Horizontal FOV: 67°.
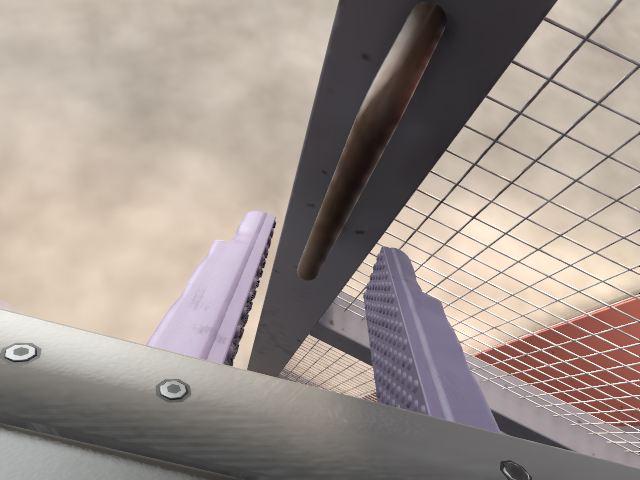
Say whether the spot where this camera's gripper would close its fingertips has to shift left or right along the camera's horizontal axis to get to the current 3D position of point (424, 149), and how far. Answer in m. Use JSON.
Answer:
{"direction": "right", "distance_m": 0.044}

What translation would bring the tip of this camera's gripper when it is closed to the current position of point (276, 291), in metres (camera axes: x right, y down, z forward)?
(-0.042, 0.042, 0.268)

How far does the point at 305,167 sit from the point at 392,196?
0.048 m

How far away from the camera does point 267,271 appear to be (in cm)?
121.4

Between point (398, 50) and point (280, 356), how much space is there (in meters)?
0.622

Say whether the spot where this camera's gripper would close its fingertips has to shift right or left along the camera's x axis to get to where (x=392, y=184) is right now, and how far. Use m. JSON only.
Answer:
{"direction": "right", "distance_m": 0.035}

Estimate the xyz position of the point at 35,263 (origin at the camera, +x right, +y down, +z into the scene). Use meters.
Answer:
(-0.667, 0.055, 1.123)

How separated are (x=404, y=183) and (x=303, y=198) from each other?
0.240 ft

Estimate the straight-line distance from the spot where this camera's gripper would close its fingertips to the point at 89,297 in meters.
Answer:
1.080

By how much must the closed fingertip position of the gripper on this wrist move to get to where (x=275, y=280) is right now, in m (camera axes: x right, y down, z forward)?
(-0.040, 0.029, 0.242)

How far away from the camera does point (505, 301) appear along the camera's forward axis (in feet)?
4.258

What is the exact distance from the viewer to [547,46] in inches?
67.70

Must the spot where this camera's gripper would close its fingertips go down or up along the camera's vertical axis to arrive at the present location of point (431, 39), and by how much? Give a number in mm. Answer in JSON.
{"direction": "up", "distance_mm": 66}

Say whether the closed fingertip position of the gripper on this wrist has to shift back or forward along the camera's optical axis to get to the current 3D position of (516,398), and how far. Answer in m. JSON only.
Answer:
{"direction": "forward", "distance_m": 0.307}

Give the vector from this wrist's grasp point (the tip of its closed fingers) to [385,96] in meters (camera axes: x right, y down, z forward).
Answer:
(0.018, -0.047, -0.053)

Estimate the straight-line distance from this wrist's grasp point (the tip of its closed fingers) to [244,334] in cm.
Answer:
99.9

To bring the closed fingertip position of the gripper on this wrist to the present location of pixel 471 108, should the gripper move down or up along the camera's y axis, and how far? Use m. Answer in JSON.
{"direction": "up", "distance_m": 0.055}

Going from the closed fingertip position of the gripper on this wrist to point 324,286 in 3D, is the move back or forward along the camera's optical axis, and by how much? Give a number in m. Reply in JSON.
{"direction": "forward", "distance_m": 0.202}

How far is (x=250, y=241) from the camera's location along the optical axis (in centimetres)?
14.8

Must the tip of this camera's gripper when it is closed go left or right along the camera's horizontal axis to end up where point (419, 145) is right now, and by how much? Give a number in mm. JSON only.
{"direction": "right", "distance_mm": 41}
